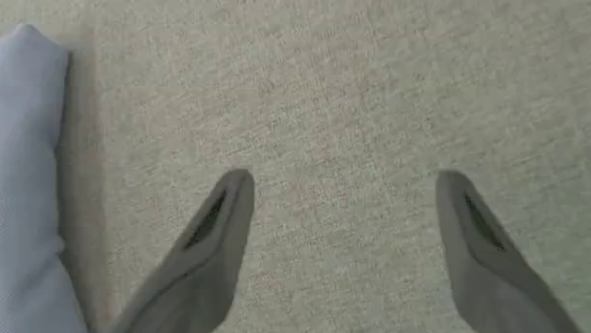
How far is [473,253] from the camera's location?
0.271ft

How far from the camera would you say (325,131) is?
0.523 ft

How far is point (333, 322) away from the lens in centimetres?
15.1

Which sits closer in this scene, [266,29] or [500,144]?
[500,144]

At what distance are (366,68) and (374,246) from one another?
5.7 cm

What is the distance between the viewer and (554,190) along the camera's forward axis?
0.392 ft

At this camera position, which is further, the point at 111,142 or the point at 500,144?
the point at 111,142

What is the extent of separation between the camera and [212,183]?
18.4 centimetres

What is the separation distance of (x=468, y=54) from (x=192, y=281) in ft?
0.335

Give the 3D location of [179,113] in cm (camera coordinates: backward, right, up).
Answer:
(-19.9, -4.6, 2.2)

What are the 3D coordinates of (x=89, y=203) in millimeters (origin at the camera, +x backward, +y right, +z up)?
(-223, -91, -16)

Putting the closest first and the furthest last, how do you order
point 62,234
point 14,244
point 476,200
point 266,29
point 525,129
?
point 476,200 → point 525,129 → point 266,29 → point 14,244 → point 62,234

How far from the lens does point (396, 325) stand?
0.460ft

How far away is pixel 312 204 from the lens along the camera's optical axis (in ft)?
0.523

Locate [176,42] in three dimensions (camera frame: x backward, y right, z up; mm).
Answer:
(-206, -49, 52)

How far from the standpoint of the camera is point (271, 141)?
17.1cm

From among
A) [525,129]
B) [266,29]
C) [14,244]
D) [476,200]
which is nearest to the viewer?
[476,200]

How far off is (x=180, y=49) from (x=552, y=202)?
0.507ft

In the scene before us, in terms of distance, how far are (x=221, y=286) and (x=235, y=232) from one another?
11 mm

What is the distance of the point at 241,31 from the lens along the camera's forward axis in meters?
0.186

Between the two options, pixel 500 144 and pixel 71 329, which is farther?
pixel 71 329

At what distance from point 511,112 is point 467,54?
0.022 meters

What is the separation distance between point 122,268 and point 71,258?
0.035 m
